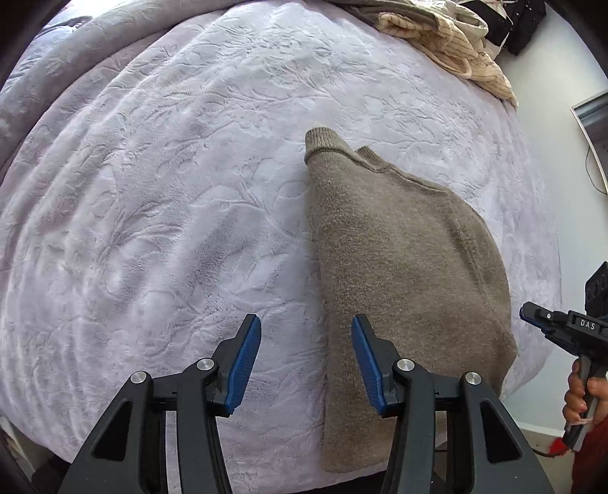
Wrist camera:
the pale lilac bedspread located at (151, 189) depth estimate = 16.7 cm
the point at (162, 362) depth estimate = 14.5 cm
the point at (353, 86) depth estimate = 24.1 cm
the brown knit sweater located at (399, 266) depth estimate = 16.7 cm
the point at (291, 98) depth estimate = 21.8 cm
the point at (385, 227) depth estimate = 17.5 cm
